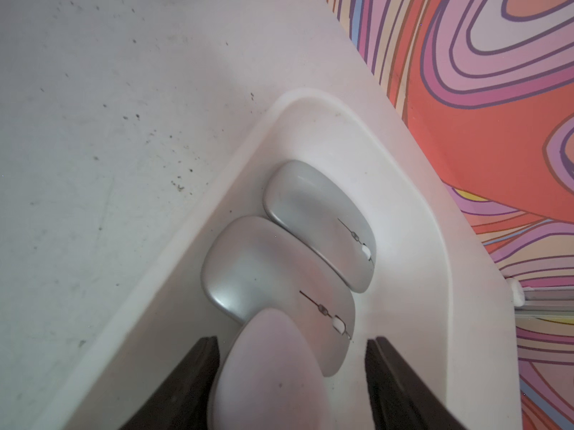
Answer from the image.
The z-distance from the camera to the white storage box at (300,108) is 13.9 cm.
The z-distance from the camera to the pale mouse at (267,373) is 8.2 cm.
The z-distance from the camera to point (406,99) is 35.9 cm.
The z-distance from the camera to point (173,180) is 14.2 cm.
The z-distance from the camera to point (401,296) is 18.4 cm.
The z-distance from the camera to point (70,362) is 10.2 cm.
